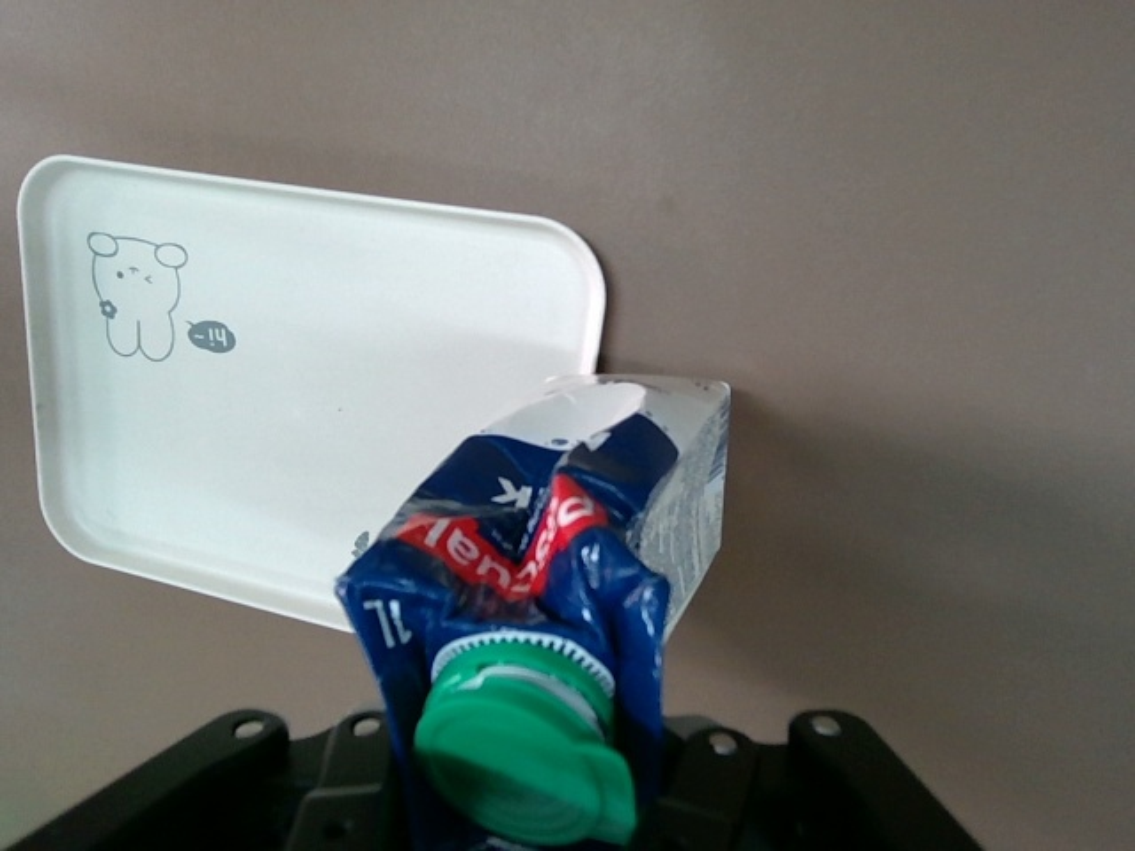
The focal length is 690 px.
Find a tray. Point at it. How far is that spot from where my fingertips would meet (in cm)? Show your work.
Where the fingertips would meet: at (526, 678), depth ~ 16.4 cm
Tray: at (355, 406), depth ~ 34.3 cm
Ahead = object depth - fingertip depth = 34.3 - 16.4 = 17.9 cm
Right of the fingertips ~ -9.7 cm
Down from the fingertips ~ -7.0 cm
Straight-line distance = sqrt(ahead**2 + right**2 + down**2) = sqrt(17.9**2 + (-9.7)**2 + (-7.0)**2) = 21.5 cm
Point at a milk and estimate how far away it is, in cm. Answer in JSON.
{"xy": [550, 569], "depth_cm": 10.4}
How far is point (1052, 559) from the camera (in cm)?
28.7
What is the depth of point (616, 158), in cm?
29.1
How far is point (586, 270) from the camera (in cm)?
30.1
